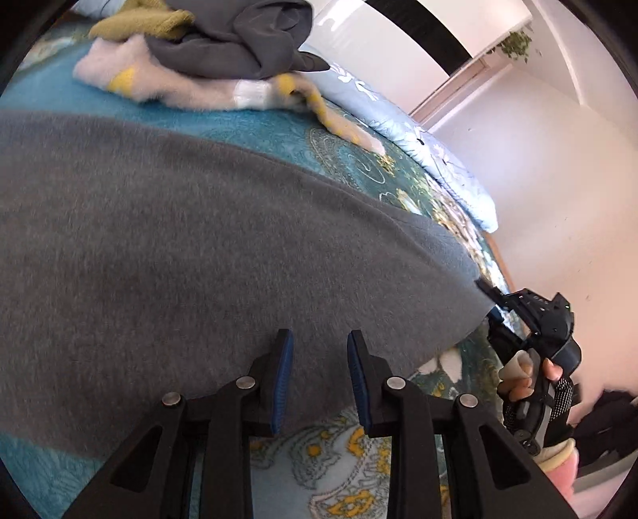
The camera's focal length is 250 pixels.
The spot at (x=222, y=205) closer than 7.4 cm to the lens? no
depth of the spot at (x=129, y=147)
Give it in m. 0.112 m
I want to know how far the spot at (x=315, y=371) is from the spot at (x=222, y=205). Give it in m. 0.109 m
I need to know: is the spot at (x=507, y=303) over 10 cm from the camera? yes
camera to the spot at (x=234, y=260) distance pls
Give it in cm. 12.5 cm
